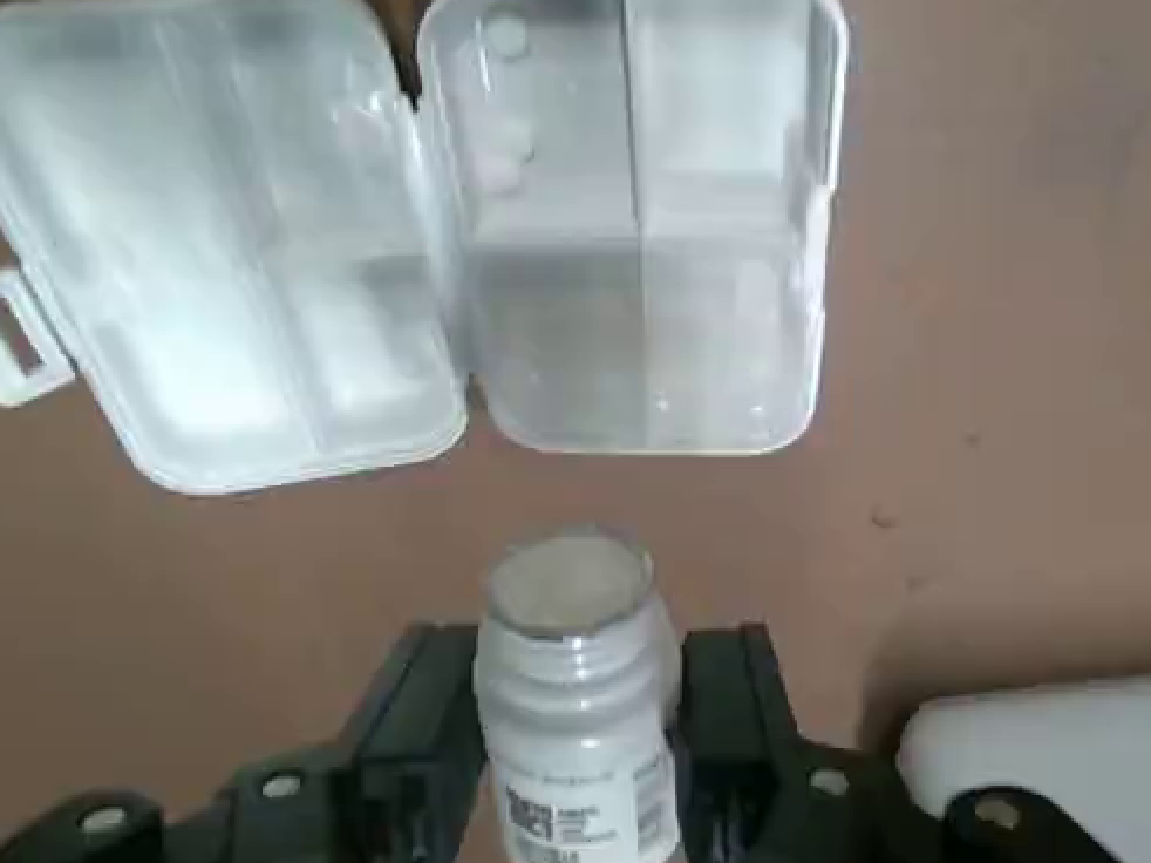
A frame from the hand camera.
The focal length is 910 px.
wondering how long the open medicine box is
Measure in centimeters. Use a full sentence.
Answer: Tip to tip, the open medicine box measures about 15.0cm.
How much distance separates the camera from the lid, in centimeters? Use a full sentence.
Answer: Looking through the camera, the lid is about 17.6cm away.
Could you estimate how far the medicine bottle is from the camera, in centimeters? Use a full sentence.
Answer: The distance between the lens and the medicine bottle is 11.6cm.
